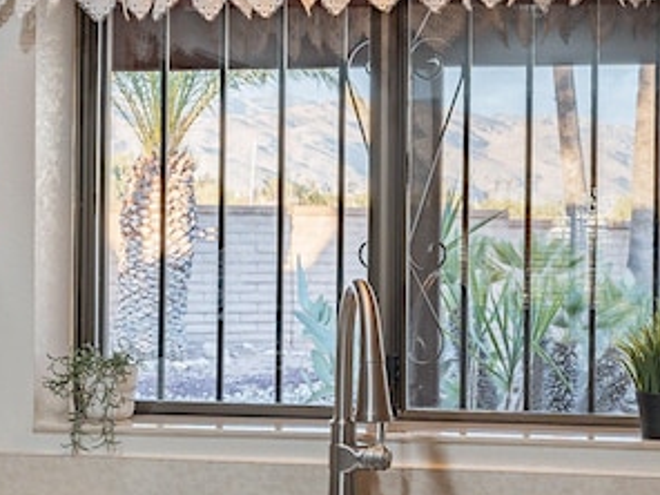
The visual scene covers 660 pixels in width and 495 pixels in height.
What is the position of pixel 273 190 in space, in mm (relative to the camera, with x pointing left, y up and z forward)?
(107, 107, 2979)

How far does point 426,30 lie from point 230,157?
44 cm

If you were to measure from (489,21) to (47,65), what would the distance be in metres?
0.81

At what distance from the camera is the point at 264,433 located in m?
2.78

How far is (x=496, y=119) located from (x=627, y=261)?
351mm

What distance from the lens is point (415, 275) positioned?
9.50 ft

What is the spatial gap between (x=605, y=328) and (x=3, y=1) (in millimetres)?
1233

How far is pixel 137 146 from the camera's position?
9.94ft

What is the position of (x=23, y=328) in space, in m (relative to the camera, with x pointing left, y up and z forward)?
(0.55, -0.15, 2.88)

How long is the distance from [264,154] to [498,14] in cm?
51

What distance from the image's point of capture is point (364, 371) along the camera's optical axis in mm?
2569

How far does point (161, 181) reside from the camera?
9.90 ft

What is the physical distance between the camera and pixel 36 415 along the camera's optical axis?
289 centimetres

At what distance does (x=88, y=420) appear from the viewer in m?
2.89

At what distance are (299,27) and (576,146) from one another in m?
0.56

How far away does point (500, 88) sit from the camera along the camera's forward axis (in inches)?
113

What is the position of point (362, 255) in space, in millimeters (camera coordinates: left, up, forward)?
(-60, -14, 2924)

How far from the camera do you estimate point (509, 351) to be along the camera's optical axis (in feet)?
9.41
